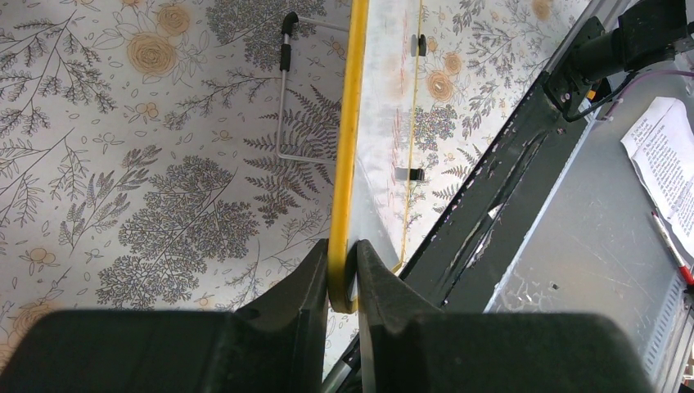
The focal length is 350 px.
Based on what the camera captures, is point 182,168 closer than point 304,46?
Yes

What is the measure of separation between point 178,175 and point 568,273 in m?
0.54

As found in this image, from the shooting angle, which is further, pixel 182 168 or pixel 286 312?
pixel 182 168

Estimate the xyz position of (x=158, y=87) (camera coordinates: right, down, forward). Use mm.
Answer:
(-172, -102, 317)

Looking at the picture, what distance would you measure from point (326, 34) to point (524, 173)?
13.03 inches

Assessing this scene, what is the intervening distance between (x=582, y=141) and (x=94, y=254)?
0.66 metres

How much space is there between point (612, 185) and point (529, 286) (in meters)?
0.26

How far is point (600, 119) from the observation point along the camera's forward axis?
1.925 feet

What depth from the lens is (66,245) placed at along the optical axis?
281mm

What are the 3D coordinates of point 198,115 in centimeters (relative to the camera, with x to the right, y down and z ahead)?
(-14.1, -7.9, 32.9)

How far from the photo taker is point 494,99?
493mm

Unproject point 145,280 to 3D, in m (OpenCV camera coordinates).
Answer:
(-0.175, 0.069, 0.300)

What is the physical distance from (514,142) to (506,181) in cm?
5.9

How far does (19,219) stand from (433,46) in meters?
0.46

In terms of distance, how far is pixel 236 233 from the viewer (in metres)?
0.33

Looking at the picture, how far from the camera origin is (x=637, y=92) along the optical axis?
2.084ft

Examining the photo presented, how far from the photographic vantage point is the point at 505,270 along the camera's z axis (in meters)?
0.47

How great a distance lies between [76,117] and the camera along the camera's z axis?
29.0 cm

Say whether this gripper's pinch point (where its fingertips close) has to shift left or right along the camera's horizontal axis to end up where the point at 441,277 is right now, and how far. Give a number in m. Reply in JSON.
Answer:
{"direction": "right", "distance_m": 0.116}

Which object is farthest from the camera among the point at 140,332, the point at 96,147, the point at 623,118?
the point at 623,118

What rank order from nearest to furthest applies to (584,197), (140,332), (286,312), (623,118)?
(140,332), (286,312), (584,197), (623,118)

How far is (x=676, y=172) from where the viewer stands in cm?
66.8

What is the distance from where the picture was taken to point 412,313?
0.243 ft

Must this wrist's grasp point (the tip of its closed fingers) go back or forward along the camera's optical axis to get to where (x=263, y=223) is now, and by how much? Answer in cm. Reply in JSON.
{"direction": "forward", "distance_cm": 19.6}

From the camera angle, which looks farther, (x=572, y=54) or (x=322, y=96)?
(x=572, y=54)

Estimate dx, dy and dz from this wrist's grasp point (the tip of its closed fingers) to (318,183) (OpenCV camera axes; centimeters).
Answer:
(-2.9, -3.6, 22.3)

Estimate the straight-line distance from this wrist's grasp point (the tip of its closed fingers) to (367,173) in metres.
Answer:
0.03
